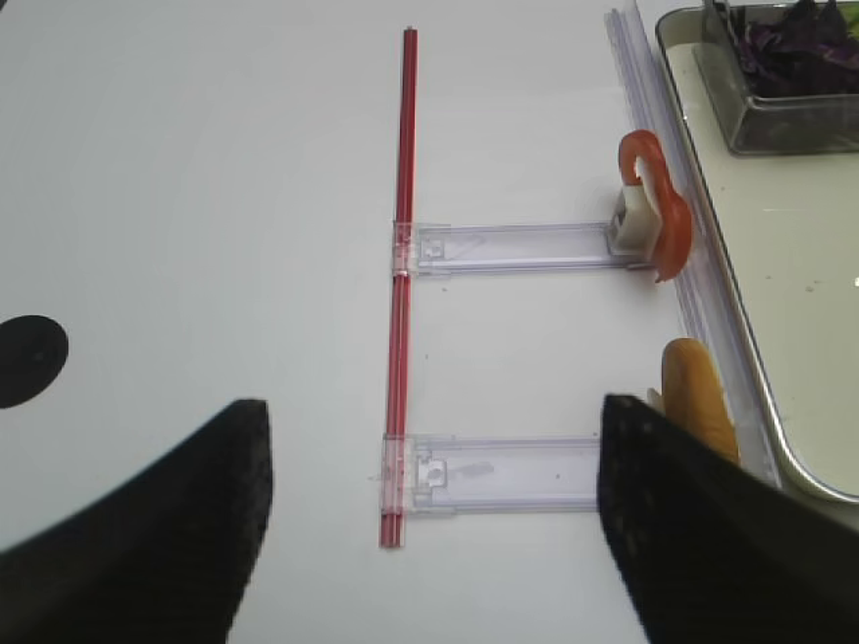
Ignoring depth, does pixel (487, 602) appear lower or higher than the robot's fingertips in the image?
Lower
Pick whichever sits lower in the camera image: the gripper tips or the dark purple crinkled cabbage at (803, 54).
The gripper tips
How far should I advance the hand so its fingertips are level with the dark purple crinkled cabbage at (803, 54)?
Approx. 36.2 cm
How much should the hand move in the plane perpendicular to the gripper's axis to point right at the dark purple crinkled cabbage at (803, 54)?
25.0 cm right and 5.6 cm up
